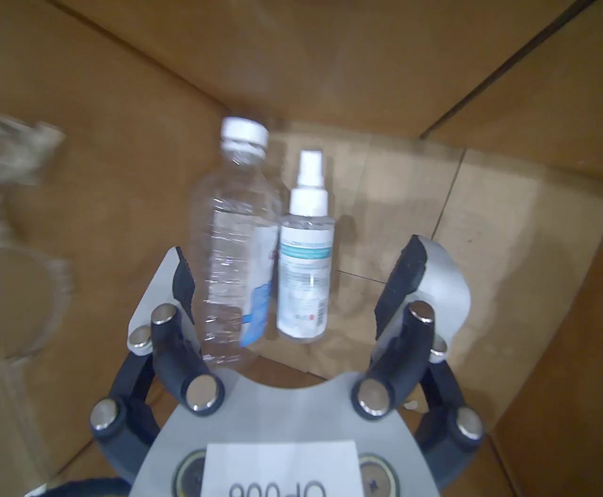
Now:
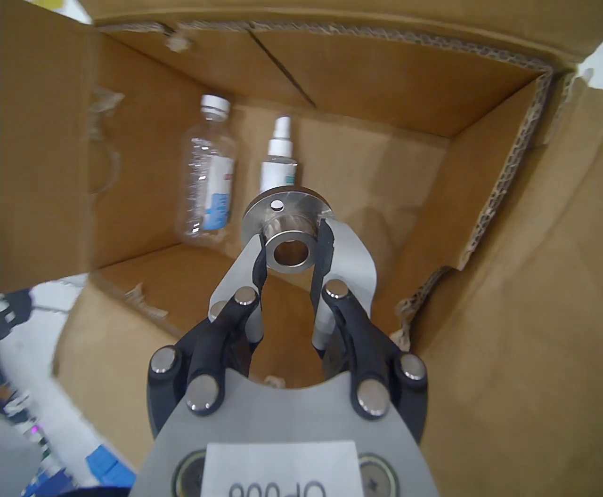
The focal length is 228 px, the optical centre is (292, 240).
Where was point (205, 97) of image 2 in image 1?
[228, 122]
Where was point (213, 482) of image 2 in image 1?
on the gripper
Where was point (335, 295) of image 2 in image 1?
moved
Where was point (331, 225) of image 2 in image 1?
moved
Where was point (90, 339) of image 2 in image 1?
out of view
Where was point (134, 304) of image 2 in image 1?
out of view
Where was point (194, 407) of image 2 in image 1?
on the gripper
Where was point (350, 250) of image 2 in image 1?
moved
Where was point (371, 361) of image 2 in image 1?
on the gripper
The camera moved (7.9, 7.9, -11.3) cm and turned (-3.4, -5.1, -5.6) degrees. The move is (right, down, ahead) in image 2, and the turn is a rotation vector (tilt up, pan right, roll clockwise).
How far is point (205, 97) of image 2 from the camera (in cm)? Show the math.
In image 1: (228, 122)
Lens distortion: small
Without the rotation = (228, 122) rotated by (3.4, 5.1, 5.6) degrees = (260, 102)
Shift in x = 260 - 205 = 55 px
Pixels from centre = 260 - 292 = -32 px
Depth = (focal length * move right - pixels from centre * move ahead) / shift = (228 * 7.9 - (-32) * (-11.3)) / 55 = (1801.2 - 361.6) / 55 = 1439.6 / 55 = 26.2 cm
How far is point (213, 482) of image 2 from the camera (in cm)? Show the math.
In image 1: it moves with the camera, so can't triangulate
Depth ~ 4.2 cm
